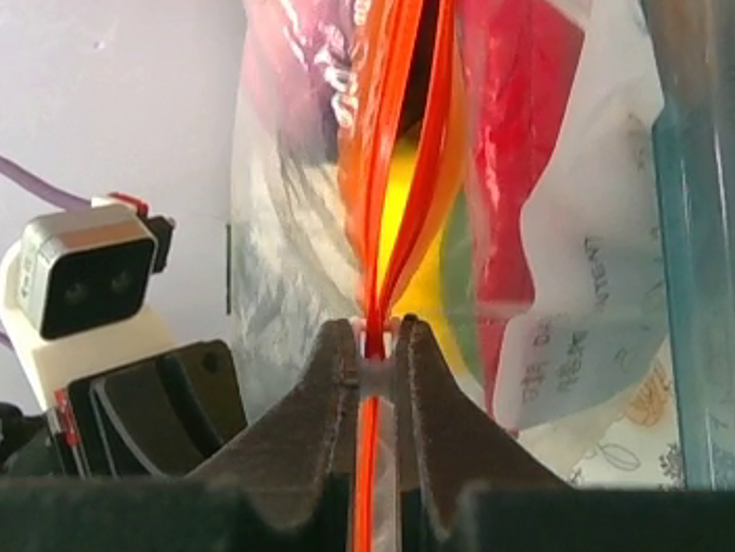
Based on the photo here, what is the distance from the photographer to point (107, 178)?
28.82 inches

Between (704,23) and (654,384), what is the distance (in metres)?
0.123

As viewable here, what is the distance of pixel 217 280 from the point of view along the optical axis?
0.816m

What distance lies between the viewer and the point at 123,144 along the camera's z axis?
72.6 cm

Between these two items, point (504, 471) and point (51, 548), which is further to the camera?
point (504, 471)

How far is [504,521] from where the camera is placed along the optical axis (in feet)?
0.129

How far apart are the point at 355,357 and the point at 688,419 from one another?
0.188 meters

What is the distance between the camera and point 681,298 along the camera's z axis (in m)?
0.270

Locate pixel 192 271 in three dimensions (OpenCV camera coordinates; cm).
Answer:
(-16.9, -0.5, 80.1)

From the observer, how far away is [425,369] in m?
0.116

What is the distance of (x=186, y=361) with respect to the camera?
29.2cm

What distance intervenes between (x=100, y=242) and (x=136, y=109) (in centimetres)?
47.3

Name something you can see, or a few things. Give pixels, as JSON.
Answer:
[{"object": "zipper", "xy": [375, 321]}]

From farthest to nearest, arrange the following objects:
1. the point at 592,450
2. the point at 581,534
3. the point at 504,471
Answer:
the point at 592,450 > the point at 504,471 > the point at 581,534

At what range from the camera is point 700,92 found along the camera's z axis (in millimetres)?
254

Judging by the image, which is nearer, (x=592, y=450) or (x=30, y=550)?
(x=30, y=550)

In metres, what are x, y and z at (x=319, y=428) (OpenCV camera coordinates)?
(-0.005, 0.017, 0.095)

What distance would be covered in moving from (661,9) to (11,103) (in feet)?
1.872
